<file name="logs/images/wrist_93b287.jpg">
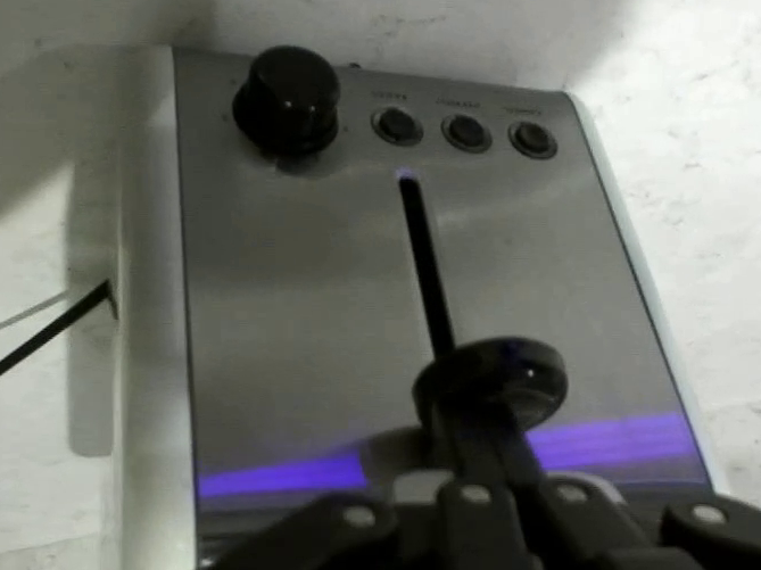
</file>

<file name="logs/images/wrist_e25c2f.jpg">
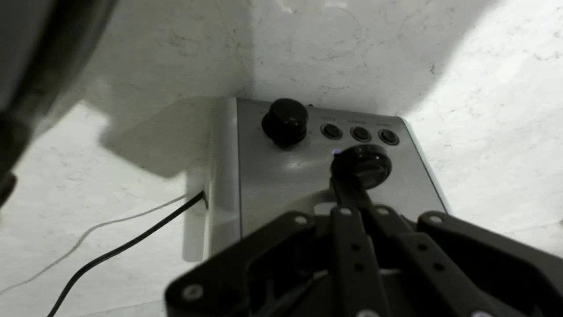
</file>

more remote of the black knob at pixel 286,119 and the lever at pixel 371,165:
black knob
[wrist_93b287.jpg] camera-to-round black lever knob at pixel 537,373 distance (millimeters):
161
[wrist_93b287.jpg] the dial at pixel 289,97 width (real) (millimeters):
28
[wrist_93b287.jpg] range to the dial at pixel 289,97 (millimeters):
217
